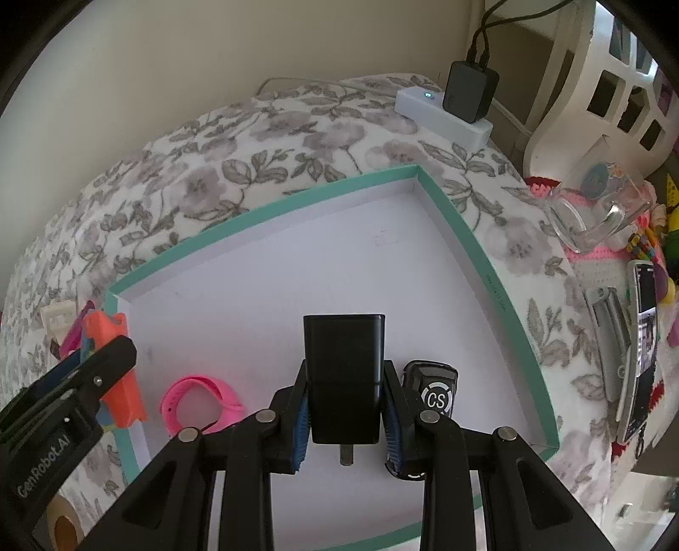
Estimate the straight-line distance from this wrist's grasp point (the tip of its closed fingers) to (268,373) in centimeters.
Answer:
6.0

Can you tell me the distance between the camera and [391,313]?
0.558 ft

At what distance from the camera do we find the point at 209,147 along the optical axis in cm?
25.9

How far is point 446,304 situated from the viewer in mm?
170

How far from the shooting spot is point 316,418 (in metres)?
0.09

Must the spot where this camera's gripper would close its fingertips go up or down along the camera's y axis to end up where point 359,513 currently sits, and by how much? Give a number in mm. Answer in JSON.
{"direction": "down", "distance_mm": 100}

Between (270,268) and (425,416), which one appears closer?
(425,416)

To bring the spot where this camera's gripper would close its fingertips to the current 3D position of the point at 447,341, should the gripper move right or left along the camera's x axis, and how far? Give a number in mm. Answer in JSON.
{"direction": "right", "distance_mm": 67}

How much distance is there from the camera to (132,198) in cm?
24.4

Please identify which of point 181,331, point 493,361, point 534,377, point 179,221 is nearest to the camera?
point 534,377

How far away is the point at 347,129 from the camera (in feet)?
0.81

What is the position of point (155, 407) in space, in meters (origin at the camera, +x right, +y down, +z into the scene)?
(-0.148, 0.086, 0.153)

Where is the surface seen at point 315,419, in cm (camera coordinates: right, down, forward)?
(-1.1, 4.7, 9.3)

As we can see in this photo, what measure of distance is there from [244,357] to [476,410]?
158 millimetres

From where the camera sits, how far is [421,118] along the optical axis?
24.1 centimetres

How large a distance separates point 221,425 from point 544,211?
13.08 inches

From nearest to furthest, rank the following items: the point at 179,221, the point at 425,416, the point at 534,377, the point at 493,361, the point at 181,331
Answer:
the point at 425,416 → the point at 534,377 → the point at 493,361 → the point at 181,331 → the point at 179,221

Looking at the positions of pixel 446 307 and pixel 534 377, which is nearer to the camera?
pixel 534 377

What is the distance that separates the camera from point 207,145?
0.858 feet

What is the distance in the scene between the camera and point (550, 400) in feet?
0.37

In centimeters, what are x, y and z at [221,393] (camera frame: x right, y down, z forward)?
(-7.5, 5.8, 14.0)

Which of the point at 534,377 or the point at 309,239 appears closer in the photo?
the point at 534,377

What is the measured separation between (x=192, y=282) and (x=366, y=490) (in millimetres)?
200

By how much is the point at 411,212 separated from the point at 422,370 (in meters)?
0.12

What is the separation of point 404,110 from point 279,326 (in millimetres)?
282

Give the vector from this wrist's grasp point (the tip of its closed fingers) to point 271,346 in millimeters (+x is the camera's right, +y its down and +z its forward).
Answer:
(-49, -5, 38)

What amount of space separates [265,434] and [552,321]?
8.38 inches
